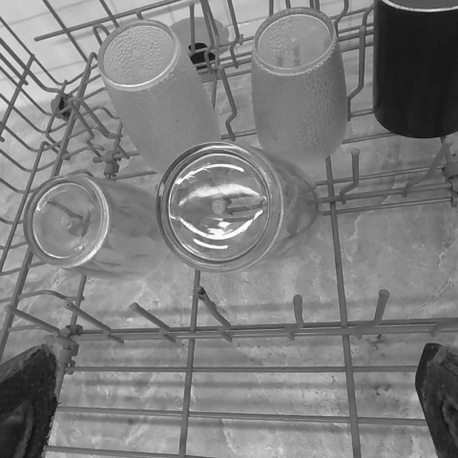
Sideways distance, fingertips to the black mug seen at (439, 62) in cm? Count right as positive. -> 12.2
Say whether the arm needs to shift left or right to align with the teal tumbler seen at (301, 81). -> right
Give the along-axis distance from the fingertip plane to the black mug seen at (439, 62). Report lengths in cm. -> 17.3
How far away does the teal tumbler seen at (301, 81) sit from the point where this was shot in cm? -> 23.1
